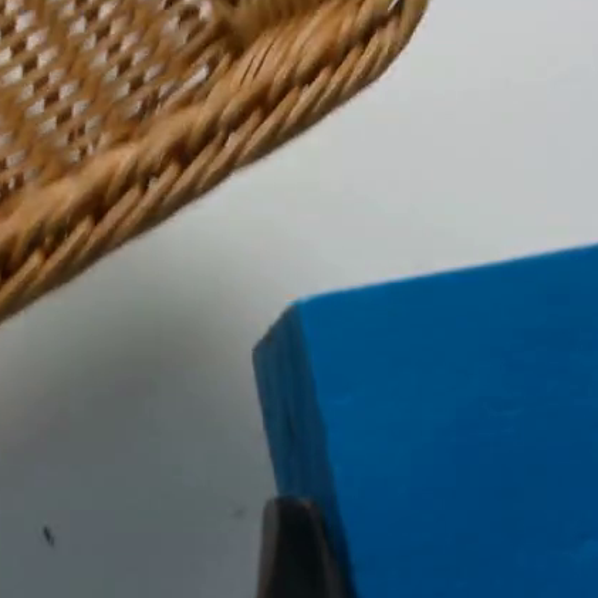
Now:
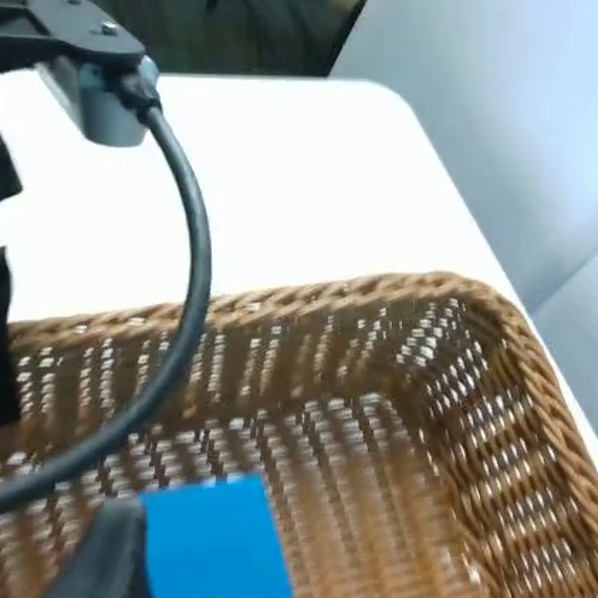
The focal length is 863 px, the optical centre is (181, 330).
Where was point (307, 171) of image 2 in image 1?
out of view
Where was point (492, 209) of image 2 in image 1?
out of view
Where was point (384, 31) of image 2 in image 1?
out of view
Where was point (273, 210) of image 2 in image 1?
out of view
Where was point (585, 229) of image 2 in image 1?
out of view
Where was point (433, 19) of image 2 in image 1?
out of view
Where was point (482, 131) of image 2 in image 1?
out of view
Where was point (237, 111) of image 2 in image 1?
out of view
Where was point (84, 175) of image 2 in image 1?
out of view
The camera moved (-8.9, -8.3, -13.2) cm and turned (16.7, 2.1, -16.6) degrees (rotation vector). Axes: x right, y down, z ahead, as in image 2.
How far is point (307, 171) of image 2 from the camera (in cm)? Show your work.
In image 1: out of view, so can't triangulate
Depth ~ 69.2 cm
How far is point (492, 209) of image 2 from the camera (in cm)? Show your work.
In image 1: out of view, so can't triangulate
Depth ~ 79.2 cm
